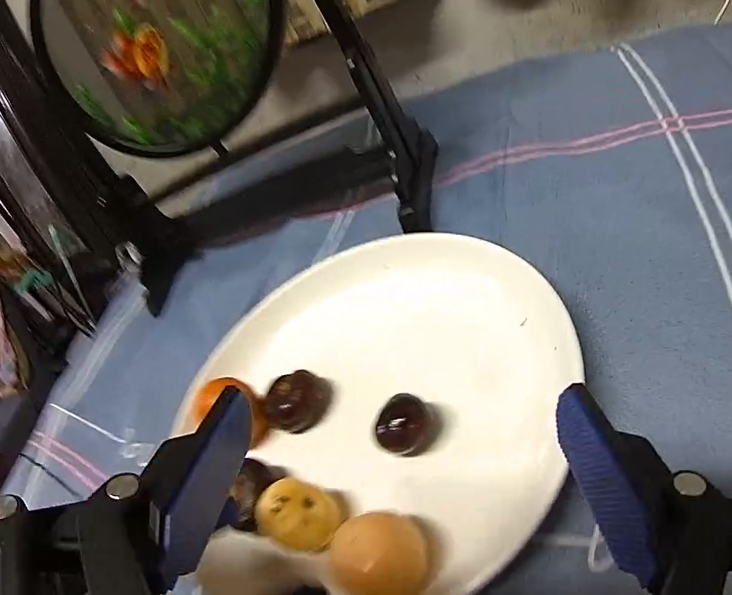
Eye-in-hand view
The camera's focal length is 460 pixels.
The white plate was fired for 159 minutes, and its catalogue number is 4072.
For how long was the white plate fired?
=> The white plate was fired for 159 minutes.
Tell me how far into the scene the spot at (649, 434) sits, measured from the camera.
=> 6.7 in
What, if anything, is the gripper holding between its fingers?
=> Nothing
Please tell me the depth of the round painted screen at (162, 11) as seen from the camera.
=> 12.8 in
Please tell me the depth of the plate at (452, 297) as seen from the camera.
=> 11.0 in
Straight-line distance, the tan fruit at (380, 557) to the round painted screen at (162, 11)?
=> 17.0 in
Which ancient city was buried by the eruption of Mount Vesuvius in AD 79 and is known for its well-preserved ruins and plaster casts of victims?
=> Pompeii
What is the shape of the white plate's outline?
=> The white plate has a rounded outline.
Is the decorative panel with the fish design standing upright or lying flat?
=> The decorative panel is standing upright.
